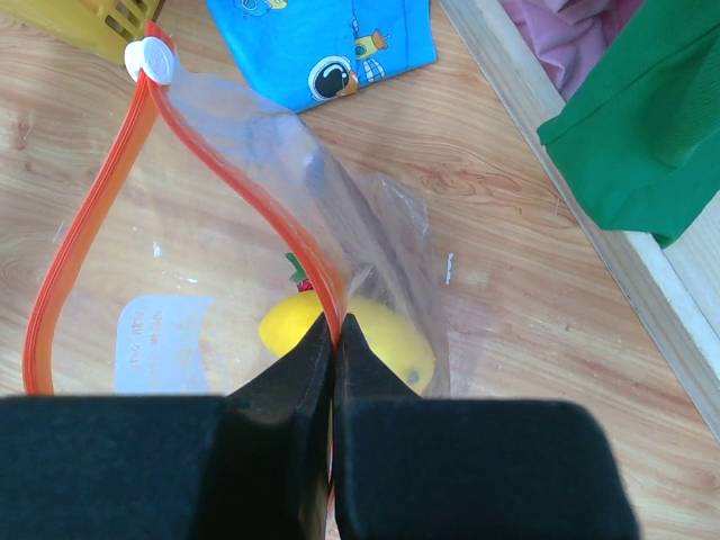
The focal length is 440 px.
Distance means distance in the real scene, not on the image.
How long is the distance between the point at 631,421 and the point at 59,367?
490 mm

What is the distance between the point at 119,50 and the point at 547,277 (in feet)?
1.317

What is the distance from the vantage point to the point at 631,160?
0.774ft

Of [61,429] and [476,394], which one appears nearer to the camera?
[61,429]

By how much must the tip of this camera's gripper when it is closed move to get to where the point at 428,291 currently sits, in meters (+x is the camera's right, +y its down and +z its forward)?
(0.064, 0.000, 0.203)

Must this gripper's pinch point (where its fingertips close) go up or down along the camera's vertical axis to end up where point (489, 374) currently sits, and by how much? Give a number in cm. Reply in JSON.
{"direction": "down", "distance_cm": 6.9}

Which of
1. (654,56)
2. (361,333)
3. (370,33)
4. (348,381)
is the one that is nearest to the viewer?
(348,381)

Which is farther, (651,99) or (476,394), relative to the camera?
(476,394)

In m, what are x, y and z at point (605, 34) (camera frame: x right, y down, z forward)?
(0.178, -0.166, 0.309)

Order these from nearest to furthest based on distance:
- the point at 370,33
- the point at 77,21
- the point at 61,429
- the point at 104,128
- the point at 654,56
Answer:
the point at 61,429
the point at 654,56
the point at 77,21
the point at 370,33
the point at 104,128

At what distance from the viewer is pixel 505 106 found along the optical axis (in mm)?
365

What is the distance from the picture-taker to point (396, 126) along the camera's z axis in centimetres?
37.3

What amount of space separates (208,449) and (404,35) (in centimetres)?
40.0

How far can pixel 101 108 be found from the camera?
1.283 ft

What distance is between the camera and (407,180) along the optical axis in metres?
0.371

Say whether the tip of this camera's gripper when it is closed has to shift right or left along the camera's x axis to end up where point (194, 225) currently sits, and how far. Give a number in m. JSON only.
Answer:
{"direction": "left", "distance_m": 0.136}

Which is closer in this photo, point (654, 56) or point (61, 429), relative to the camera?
point (61, 429)

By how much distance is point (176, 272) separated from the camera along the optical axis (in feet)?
1.250

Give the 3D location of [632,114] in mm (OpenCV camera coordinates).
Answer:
(128, -71, 201)

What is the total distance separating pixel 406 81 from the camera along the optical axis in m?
0.374

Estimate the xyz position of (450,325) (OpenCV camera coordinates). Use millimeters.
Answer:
(78, 49, 364)

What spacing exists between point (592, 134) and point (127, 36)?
0.367 metres

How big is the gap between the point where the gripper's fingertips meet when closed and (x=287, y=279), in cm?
23.2

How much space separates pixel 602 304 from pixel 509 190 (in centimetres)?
12.1

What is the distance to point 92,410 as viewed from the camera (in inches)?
1.29

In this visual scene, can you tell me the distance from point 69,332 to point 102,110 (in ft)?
0.659

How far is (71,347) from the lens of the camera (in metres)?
0.384
